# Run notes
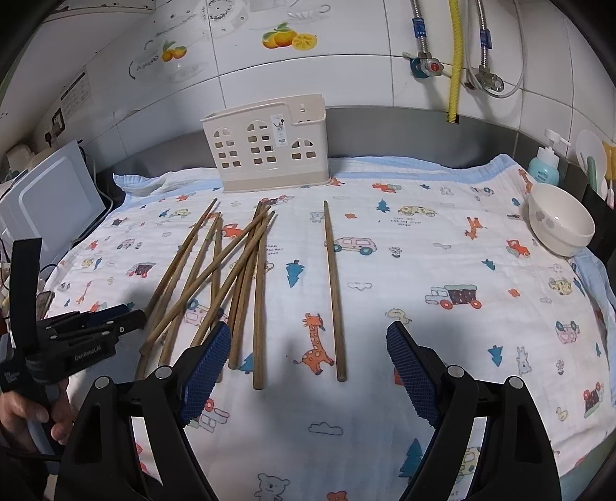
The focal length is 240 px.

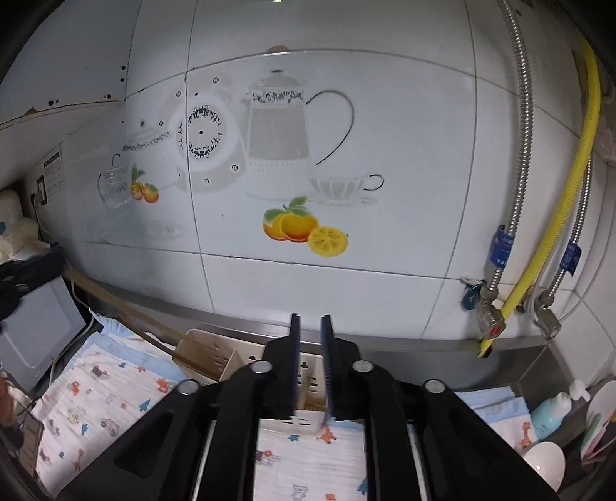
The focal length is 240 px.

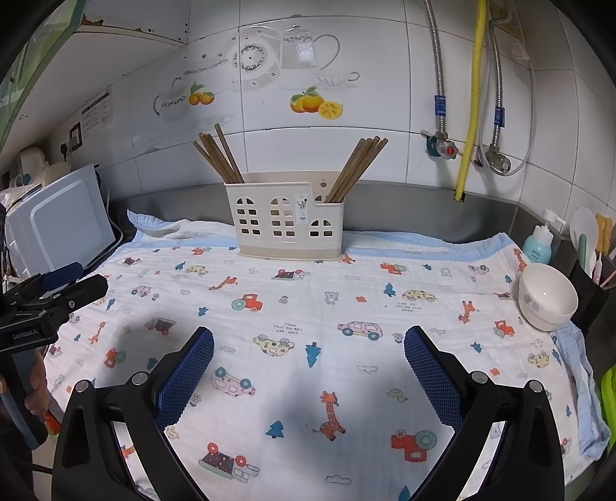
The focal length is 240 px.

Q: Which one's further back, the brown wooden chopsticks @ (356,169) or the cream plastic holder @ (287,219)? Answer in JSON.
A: {"result": "cream plastic holder"}
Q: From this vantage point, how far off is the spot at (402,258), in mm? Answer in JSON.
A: {"result_mm": 413}
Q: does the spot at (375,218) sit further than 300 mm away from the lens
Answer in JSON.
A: {"result": true}
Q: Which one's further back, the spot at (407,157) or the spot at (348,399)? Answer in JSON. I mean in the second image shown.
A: {"result": "spot at (407,157)"}
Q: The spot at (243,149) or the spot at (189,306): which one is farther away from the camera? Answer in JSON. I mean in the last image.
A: {"result": "spot at (243,149)"}
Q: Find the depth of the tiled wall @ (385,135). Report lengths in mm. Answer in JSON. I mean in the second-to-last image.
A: {"result_mm": 203}
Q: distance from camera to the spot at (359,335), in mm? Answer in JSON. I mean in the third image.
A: {"result_mm": 277}
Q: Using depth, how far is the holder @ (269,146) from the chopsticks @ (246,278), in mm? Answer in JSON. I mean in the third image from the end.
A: {"result_mm": 213}
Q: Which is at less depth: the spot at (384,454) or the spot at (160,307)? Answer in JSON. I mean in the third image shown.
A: {"result": "spot at (384,454)"}
